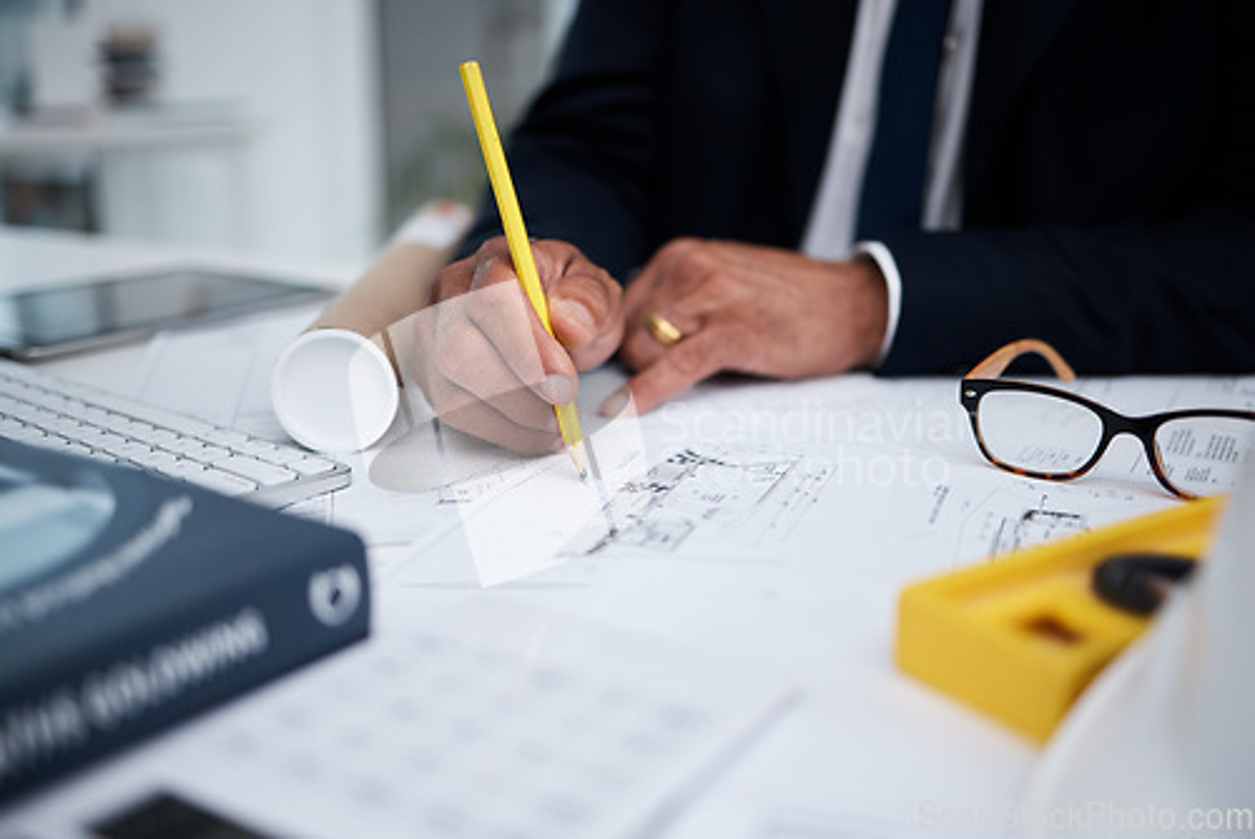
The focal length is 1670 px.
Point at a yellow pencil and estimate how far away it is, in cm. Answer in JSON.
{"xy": [518, 237], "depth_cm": 66.3}
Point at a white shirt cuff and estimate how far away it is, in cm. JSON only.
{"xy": [889, 290], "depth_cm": 80.6}
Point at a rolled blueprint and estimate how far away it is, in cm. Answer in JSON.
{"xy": [357, 342], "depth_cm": 68.4}
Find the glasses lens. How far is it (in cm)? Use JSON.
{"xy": [1037, 430], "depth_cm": 70.2}
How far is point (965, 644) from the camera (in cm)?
48.9
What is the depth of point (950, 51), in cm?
94.8
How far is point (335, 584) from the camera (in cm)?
50.3
